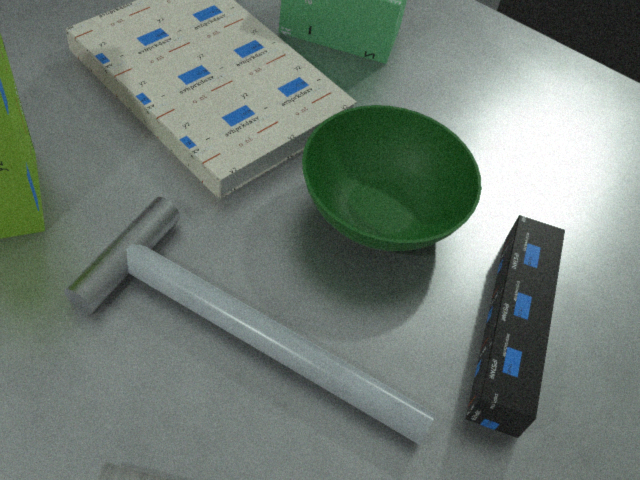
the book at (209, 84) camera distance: 68.1cm
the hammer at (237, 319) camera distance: 53.9cm
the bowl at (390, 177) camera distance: 66.8cm
